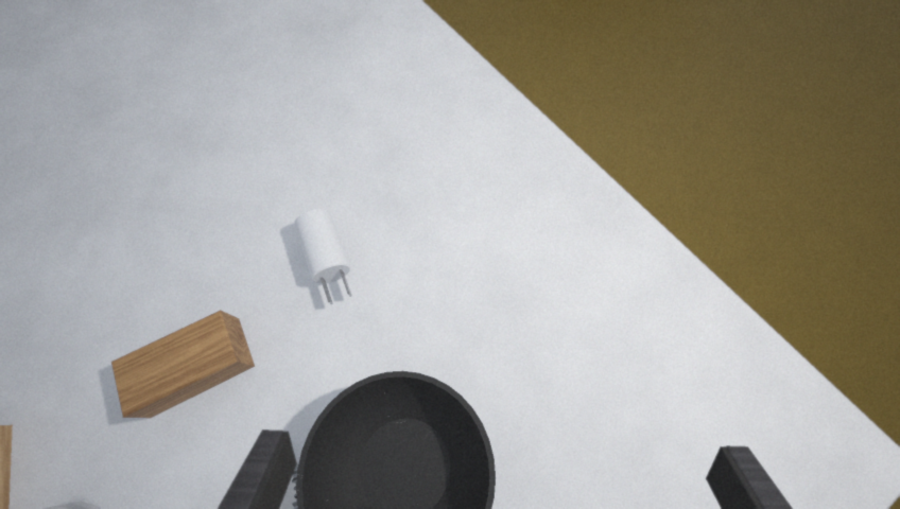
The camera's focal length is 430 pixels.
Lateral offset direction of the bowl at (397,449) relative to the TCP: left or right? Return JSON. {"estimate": "left"}
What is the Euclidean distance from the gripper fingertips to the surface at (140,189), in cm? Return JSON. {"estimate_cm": 33.4}
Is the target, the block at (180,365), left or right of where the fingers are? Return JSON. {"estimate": "left"}
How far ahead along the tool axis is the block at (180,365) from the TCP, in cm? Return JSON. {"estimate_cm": 11.0}
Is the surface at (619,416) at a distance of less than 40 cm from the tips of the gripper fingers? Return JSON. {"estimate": true}
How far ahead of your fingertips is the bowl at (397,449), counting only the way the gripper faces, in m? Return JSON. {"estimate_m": 0.091}
